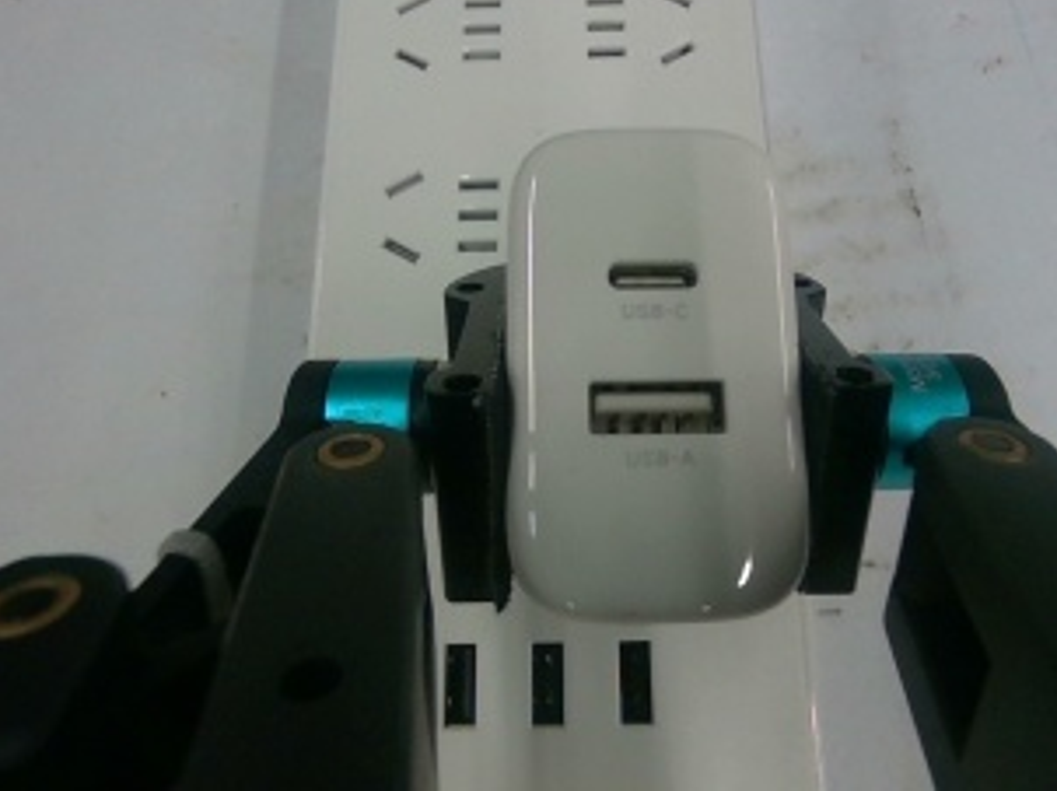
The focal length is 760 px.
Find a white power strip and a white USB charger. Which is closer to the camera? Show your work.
White power strip: at (544, 92), depth ≈ 15.1 cm
White USB charger: at (649, 372), depth ≈ 9.2 cm
Compare the depths: 9.2 < 15.1
Answer: white USB charger
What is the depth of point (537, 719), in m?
0.120
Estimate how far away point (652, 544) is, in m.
0.088
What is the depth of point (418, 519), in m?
0.068
